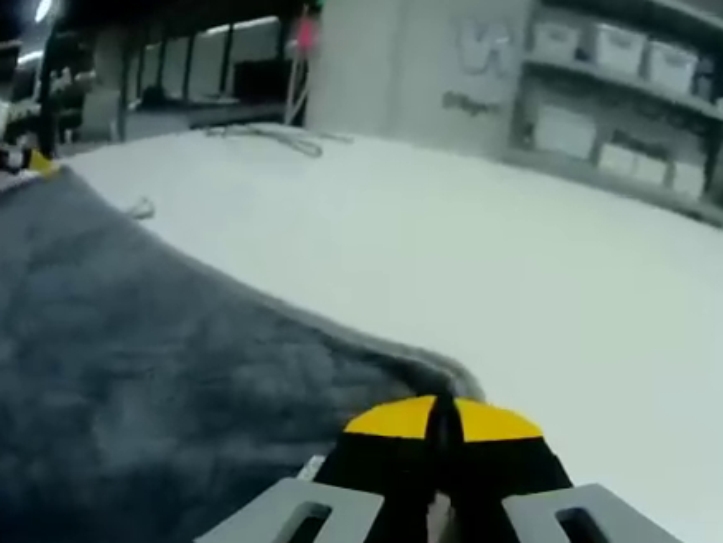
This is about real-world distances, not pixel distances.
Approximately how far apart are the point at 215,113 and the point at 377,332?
8.135 feet

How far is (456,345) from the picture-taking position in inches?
7.31

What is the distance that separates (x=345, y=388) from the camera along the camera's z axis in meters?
0.147

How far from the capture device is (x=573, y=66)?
1.302 m

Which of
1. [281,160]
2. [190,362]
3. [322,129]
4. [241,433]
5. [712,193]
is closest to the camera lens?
[241,433]

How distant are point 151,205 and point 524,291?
0.380 m

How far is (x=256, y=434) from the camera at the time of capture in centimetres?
12.1

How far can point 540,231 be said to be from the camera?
0.367 metres

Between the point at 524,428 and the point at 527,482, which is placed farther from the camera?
the point at 524,428

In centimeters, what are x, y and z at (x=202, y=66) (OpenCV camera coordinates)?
(-243.4, -276.4, 401.6)

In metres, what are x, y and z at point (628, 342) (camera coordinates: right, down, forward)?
(0.174, 0.053, 0.182)

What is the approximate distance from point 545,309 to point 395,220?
0.608 feet

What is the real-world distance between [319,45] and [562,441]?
3.011 metres

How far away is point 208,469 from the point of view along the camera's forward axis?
0.104 meters

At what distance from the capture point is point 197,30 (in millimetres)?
3834

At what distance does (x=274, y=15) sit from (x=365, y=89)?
6.919ft

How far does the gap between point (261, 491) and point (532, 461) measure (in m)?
0.087

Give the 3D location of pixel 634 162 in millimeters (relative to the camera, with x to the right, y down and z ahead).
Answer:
(1614, -640, 1559)

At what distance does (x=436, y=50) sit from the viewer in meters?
2.192

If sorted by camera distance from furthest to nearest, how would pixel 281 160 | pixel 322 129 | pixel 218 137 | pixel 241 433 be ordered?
pixel 322 129
pixel 218 137
pixel 281 160
pixel 241 433

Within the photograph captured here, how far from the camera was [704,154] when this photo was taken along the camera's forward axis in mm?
1456

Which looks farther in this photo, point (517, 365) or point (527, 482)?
point (517, 365)

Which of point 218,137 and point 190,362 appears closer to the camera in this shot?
point 190,362
